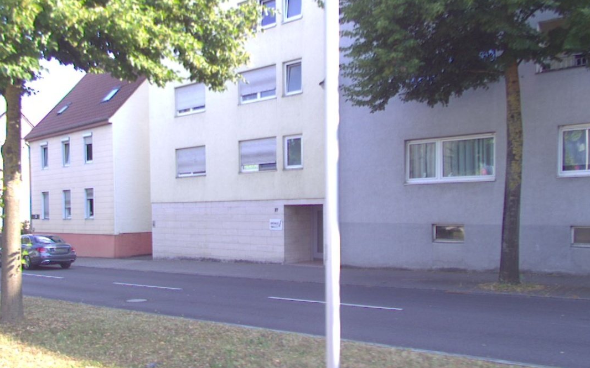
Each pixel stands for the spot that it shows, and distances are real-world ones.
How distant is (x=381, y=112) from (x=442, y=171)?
107 inches

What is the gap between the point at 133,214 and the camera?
27756mm

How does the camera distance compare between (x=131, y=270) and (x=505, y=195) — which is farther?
(x=131, y=270)

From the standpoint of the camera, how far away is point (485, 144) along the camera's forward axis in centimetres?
1661

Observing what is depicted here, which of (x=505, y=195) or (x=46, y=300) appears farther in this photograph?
(x=505, y=195)

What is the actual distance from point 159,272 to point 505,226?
11.9m

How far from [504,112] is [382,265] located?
568 centimetres

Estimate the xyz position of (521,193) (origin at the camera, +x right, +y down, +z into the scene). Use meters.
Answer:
(5.24, 0.25, 13.43)

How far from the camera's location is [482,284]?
1402cm

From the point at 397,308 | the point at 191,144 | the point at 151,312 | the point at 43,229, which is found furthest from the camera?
the point at 43,229

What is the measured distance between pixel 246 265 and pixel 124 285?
6.53 metres

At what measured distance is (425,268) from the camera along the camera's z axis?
56.3 feet

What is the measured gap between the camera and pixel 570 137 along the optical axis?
15.5m

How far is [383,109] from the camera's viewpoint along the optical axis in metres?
16.2

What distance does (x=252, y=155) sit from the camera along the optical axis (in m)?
21.5

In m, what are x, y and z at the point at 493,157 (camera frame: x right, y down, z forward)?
(5.68, -0.72, 16.60)

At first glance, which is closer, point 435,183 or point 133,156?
point 435,183

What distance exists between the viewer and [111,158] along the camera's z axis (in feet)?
88.9

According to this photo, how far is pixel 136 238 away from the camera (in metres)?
27.8

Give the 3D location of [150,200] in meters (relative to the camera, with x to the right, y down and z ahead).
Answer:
(-7.66, 0.85, 28.61)

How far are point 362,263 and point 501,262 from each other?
4358 millimetres

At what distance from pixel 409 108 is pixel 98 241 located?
691 inches

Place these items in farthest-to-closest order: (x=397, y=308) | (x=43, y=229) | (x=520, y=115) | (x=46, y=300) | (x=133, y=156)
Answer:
(x=43, y=229), (x=133, y=156), (x=520, y=115), (x=46, y=300), (x=397, y=308)
